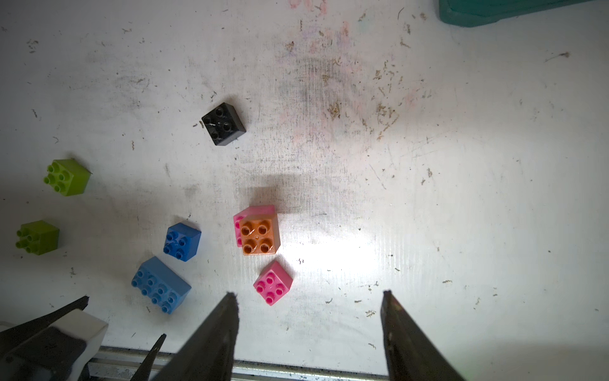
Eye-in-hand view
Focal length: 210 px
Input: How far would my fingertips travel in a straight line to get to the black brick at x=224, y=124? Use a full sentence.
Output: The separation between the fingertips and the black brick at x=224, y=124 measures 193mm.
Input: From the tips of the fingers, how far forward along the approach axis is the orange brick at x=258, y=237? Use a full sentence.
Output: The along-axis distance from the fingertips to the orange brick at x=258, y=237 works out to 94mm.
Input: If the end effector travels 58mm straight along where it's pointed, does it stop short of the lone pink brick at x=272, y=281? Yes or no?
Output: Yes.
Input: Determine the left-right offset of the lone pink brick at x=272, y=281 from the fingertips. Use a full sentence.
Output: To line the gripper up with the lone pink brick at x=272, y=281, it needs to move 44mm to the left.
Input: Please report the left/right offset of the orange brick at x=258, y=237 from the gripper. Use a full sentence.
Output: Seen from the wrist camera, the orange brick at x=258, y=237 is offset from the fingertips by 49mm to the left.
